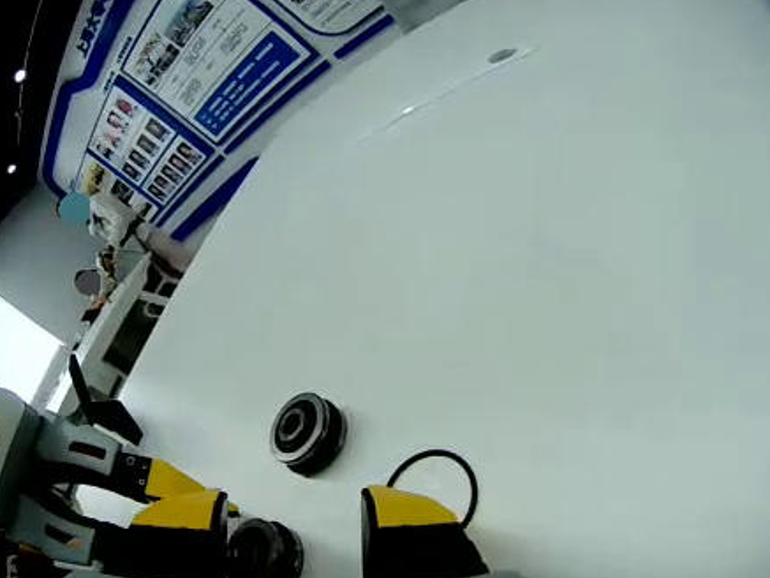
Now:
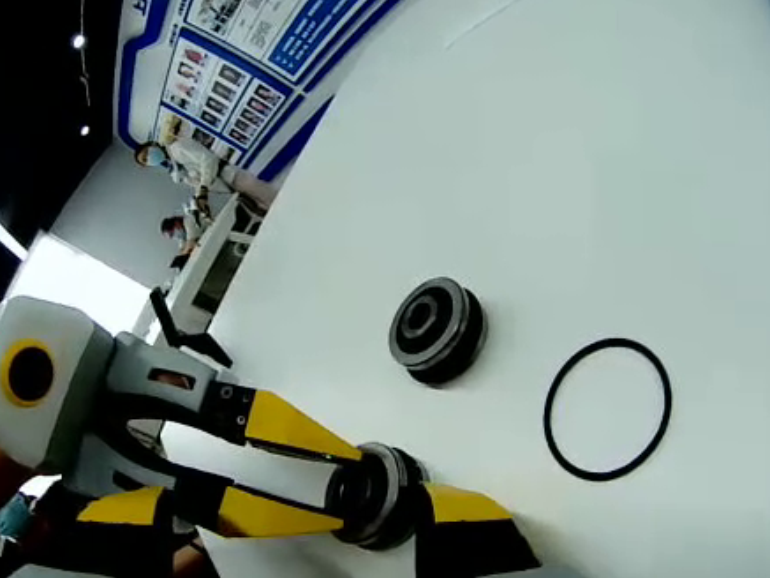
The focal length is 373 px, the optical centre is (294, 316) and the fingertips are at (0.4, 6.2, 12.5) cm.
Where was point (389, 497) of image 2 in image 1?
[269, 559]
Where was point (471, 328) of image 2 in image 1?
[331, 434]
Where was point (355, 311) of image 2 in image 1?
[241, 400]
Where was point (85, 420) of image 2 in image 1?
[20, 481]
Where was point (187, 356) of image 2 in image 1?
[99, 432]
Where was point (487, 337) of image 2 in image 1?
[346, 437]
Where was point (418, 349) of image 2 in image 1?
[290, 449]
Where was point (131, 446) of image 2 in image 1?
[57, 504]
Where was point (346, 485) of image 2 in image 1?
[237, 551]
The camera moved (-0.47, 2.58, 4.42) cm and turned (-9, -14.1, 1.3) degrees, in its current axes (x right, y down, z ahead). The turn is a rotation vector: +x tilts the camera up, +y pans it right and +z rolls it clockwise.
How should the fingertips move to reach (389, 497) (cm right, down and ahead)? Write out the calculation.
Same point in image 1: (269, 559)
Lens distortion: too large to triangulate
Estimated depth ≈ 11.5 cm
Right of the camera ≈ 3.3 cm
Down from the camera ≈ 6.3 cm
From the fingertips = (right, down, depth) - fingertips = (3.3, 6.3, 11.5) - (0.4, 6.2, 12.5) = (2.9, 0.1, -1.0) cm
Would closing now pinch that exact spot? maybe
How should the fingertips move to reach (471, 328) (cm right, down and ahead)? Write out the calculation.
Same point in image 1: (331, 434)
Lens distortion: too large to triangulate
Estimated depth ≈ 13.1 cm
Right of the camera ≈ 6.8 cm
Down from the camera ≈ 0.5 cm
From the fingertips = (right, down, depth) - fingertips = (6.8, 0.5, 13.1) - (0.4, 6.2, 12.5) = (6.4, -5.7, 0.6) cm
Would closing now pinch that exact spot? no
